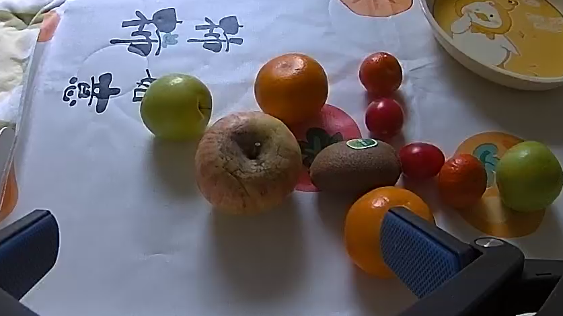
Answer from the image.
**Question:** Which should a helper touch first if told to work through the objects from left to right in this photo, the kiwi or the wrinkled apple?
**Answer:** the wrinkled apple

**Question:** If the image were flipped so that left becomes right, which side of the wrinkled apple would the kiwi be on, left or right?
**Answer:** left

